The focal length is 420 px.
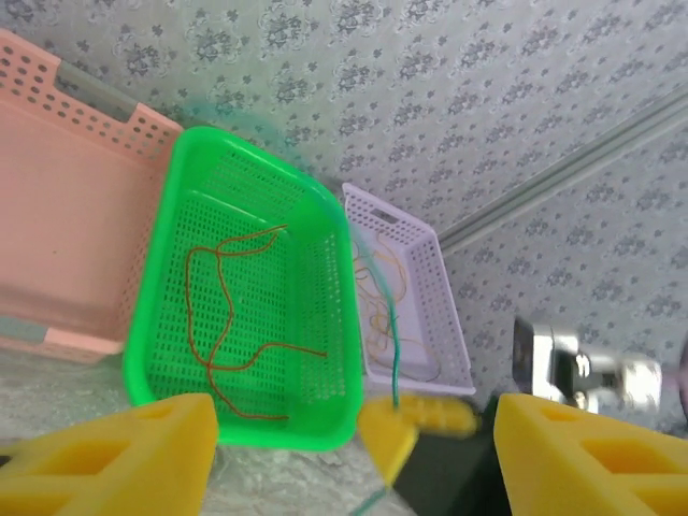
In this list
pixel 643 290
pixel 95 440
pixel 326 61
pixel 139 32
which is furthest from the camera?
pixel 643 290

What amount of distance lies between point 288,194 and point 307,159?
0.106 m

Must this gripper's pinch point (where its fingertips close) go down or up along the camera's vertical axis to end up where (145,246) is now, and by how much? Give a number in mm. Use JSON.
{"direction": "up", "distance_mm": 48}

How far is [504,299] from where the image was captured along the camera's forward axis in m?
0.886

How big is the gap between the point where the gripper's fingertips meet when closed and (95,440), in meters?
0.050

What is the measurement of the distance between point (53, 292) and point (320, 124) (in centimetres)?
41.4

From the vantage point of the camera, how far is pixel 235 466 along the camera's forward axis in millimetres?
458

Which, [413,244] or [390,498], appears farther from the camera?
[413,244]

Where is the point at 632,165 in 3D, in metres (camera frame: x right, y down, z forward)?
(0.516, -0.171, 0.760)

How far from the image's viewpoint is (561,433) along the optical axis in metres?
0.071

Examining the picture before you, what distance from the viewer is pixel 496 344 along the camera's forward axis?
878 millimetres

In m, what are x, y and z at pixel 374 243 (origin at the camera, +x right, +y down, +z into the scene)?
(0.050, -0.030, 0.832)

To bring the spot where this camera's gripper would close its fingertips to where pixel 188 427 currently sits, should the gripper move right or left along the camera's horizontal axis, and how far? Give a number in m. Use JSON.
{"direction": "left", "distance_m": 0.032}

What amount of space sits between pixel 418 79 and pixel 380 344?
16.44 inches

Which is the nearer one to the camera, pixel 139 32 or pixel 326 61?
pixel 139 32

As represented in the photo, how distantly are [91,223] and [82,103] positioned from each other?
13.7cm

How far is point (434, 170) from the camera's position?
2.577 feet

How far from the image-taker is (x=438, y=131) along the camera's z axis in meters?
0.700

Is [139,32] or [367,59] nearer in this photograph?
[139,32]

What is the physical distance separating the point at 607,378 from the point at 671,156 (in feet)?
2.348

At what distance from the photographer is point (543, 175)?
84.7 cm

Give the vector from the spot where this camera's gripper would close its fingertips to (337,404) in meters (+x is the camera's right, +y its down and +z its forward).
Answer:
(-0.016, 0.138, 0.407)

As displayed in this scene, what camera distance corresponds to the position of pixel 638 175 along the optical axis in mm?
751

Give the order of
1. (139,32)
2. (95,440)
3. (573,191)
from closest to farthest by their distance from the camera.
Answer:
(95,440), (139,32), (573,191)

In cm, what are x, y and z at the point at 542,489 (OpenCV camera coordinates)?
(3.4, 4.0, 7.3)

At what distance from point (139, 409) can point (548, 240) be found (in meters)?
0.886

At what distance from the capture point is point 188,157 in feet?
1.682
